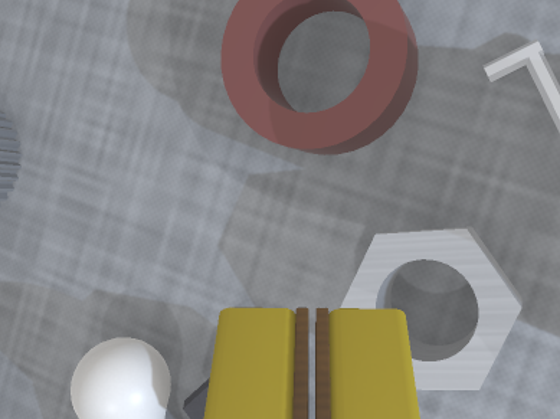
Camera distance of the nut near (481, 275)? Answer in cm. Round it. 16cm.
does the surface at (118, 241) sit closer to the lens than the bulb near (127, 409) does No.
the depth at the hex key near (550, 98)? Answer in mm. 166mm.
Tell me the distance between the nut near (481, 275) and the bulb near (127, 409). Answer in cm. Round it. 10cm.
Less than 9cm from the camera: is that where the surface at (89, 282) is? No.
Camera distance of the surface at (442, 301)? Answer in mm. 179mm.
